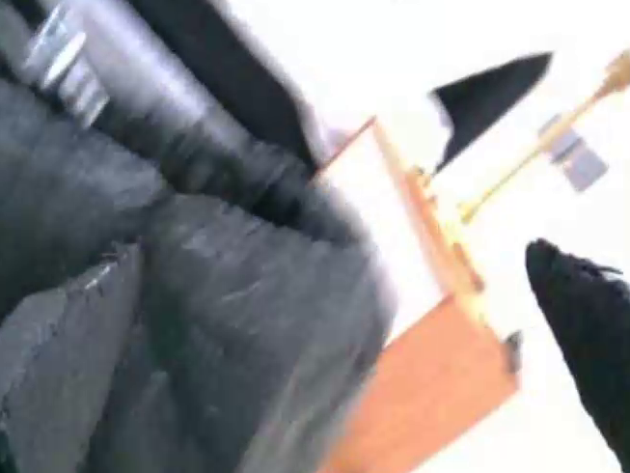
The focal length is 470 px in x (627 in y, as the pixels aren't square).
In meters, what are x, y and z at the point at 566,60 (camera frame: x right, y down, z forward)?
(0.615, -0.323, 1.184)

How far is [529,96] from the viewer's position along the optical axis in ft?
4.008

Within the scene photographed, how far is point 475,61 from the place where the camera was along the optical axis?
1.129 m

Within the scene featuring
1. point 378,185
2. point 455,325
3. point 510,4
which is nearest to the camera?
point 455,325

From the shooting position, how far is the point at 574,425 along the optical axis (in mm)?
864

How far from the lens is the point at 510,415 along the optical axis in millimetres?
936

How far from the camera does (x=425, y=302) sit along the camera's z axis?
747mm

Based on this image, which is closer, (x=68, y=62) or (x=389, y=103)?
(x=68, y=62)

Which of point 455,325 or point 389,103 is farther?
point 389,103

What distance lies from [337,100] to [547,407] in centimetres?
62.8

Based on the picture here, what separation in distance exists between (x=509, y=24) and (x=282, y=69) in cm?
56.2

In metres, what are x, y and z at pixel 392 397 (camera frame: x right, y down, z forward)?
(0.135, 0.212, 0.829)

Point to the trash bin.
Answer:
(30,230)

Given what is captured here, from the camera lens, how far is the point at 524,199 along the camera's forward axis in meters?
1.120

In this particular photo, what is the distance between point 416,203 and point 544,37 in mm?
565

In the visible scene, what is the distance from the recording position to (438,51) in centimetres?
109.3

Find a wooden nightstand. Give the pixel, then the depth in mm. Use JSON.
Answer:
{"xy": [425, 375], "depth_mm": 818}

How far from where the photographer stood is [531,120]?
1.189 metres

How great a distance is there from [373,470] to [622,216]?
0.633 meters
